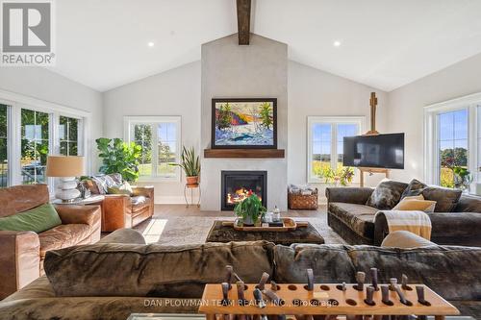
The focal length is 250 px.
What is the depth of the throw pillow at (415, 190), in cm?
320.7
